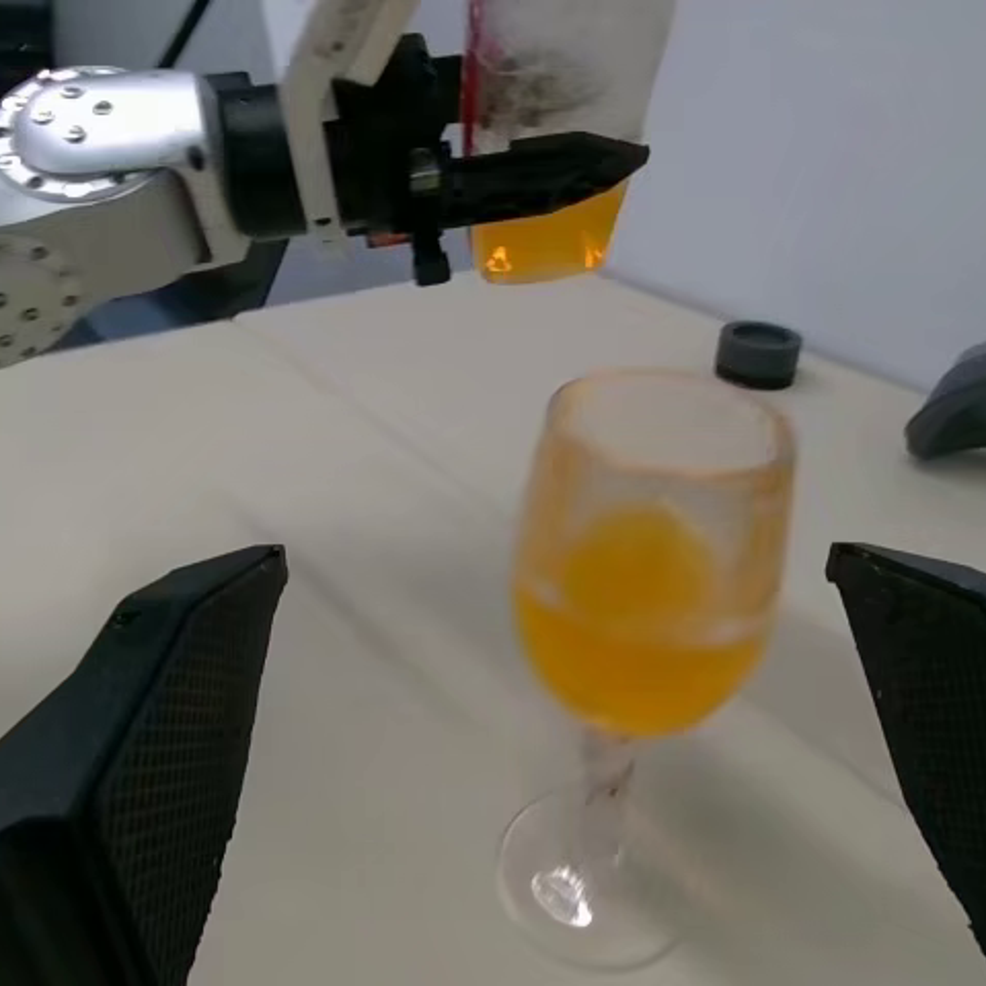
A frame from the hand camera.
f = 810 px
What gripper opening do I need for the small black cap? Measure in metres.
Close to 0.061 meters.
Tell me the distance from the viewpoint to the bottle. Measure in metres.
Looks like 0.242 meters.
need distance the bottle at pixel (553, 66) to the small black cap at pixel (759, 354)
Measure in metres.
0.437 meters
